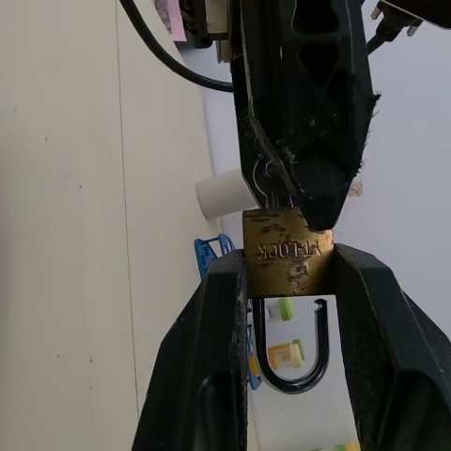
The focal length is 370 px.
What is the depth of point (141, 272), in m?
0.393
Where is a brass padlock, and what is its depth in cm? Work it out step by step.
Pixel: (287, 251)
Edges: (244, 254), (333, 250)
Apparent span = √((333 − 244)² + (254 − 250)²) = 89 px
Physical span ≈ 2.3 cm
Depth = focal length × physical span ÷ apparent span = 370 × 2.3 ÷ 89 = 9.6 cm
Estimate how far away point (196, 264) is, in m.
0.591
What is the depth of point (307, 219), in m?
0.095
